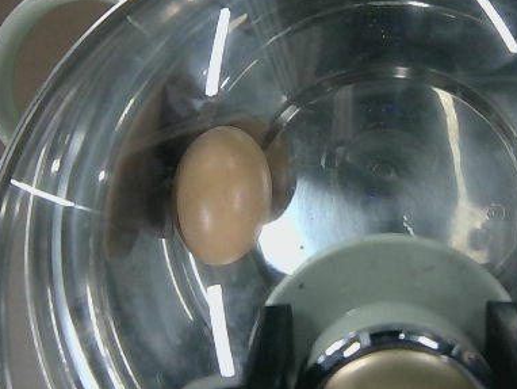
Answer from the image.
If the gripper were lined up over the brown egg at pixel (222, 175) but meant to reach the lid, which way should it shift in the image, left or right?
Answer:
right
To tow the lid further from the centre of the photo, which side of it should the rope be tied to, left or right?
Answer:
right
